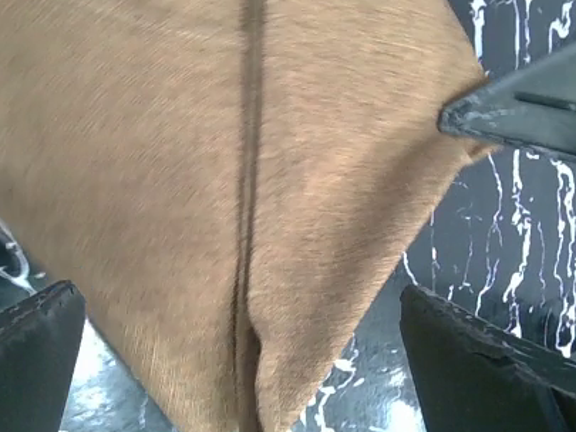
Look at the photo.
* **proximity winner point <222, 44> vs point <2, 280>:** point <2, 280>
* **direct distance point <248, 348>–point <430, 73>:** 15.4 cm
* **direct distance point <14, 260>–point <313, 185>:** 11.8 cm
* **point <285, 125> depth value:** 22.1 cm
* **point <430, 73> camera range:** 26.6 cm
